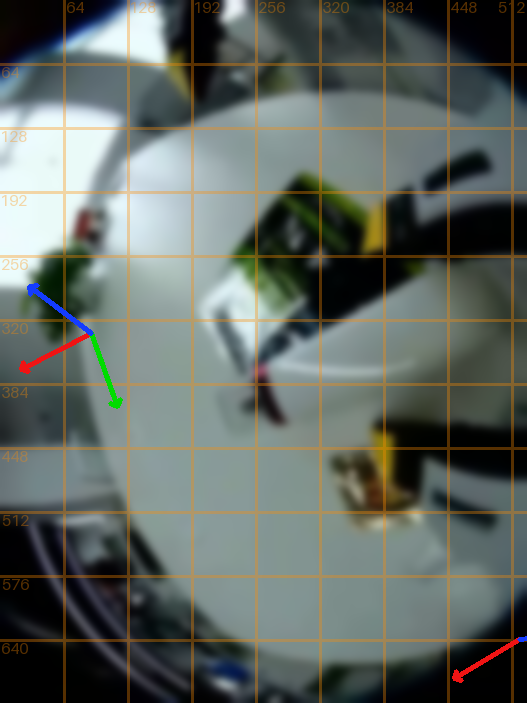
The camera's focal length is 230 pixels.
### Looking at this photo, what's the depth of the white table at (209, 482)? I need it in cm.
roughly 23.0 centimetres

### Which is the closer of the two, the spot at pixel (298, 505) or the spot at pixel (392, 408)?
the spot at pixel (392, 408)

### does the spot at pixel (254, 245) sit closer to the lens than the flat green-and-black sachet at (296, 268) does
nope

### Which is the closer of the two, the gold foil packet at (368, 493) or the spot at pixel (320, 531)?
the gold foil packet at (368, 493)

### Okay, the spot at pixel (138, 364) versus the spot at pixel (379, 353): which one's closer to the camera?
the spot at pixel (379, 353)

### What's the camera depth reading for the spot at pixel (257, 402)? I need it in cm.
roughly 13.2 centimetres

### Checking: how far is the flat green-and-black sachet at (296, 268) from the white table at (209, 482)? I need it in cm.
roughly 24.0 centimetres

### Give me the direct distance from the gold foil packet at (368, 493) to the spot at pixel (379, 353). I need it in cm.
roughly 10.4 centimetres

